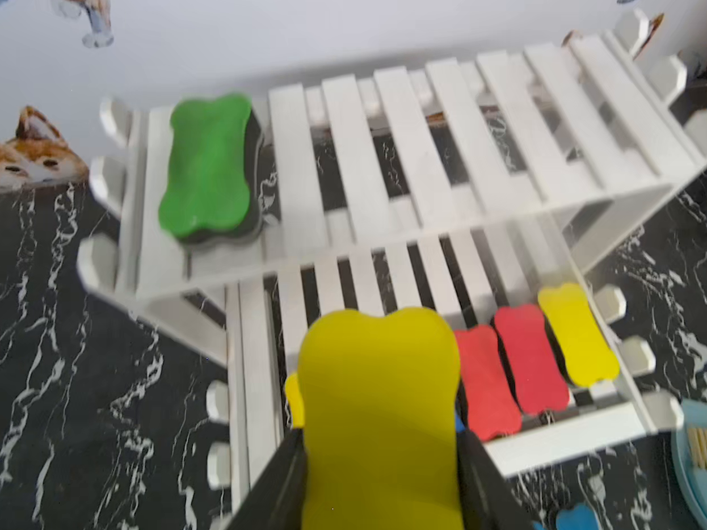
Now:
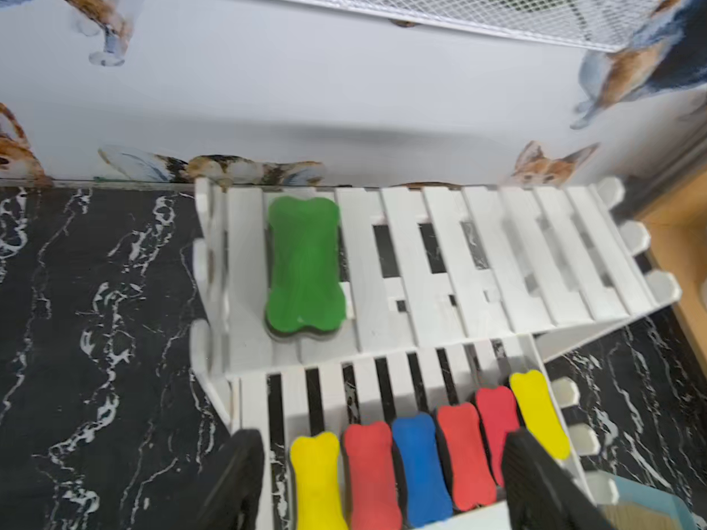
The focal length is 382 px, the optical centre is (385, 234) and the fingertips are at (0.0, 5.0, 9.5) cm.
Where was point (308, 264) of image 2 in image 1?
[209, 162]
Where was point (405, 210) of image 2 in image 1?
[350, 103]
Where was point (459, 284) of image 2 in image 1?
[414, 170]
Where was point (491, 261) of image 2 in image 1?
[459, 141]
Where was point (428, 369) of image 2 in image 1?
[441, 294]
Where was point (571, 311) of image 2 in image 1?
[571, 185]
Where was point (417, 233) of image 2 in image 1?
[365, 127]
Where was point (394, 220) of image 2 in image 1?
[334, 115]
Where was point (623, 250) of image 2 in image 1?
[652, 101]
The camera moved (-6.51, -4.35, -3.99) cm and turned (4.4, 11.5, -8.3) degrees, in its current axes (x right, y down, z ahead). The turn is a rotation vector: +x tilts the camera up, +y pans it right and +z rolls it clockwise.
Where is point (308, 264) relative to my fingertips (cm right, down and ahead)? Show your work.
In image 1: (209, 162)
Lens distortion: small
Without the rotation = (209, 162) rotated by (-4.4, -11.5, 8.3) degrees = (121, 152)
Disparity in x = 121 - 308 = -187 px
Pixels from centre = 121 - 385 = -264 px
Depth = (focal length × move right - pixels from centre × move ahead) / disparity = (382 × (-6.51) - (-264) × (-3.99)) / (-187) = (-2486.82 - 1053.36) / (-187) = -3540.18 / (-187) = 18.9 cm
Right of the camera = (x - centre x) × depth / focal length = (308 - 385) × 18.9 / 382 = -3.8 cm
Down from the camera = (y - centre y) × depth / focal length = (264 - 234) × 18.9 / 382 = 1.5 cm
Offset = (right, down, depth) - fingertips = (-3.8, 1.5, 18.9) - (0.0, 5.0, 9.5) = (-3.8, -3.5, 9.4) cm
Between the fingers? no
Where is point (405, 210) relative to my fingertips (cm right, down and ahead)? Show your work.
In image 1: (350, 103)
Lens distortion: small
Without the rotation = (350, 103) rotated by (-4.4, -11.5, 8.3) degrees = (290, 122)
Disparity in x = 290 - 405 = -115 px
Pixels from centre = 290 - 385 = -95 px
Depth = (focal length × move right - pixels from centre × move ahead) / disparity = (382 × (-6.51) - (-95) × (-3.99)) / (-115) = (-2486.82 - 379.05) / (-115) = -2865.87 / (-115) = 24.9 cm
Right of the camera = (x - centre x) × depth / focal length = (405 - 385) × 24.9 / 382 = 1.3 cm
Down from the camera = (y - centre y) × depth / focal length = (210 - 234) × 24.9 / 382 = -1.6 cm
Offset = (right, down, depth) - fingertips = (1.3, -1.6, 24.9) - (0.0, 5.0, 9.5) = (1.3, -6.6, 15.4) cm
Between the fingers? no
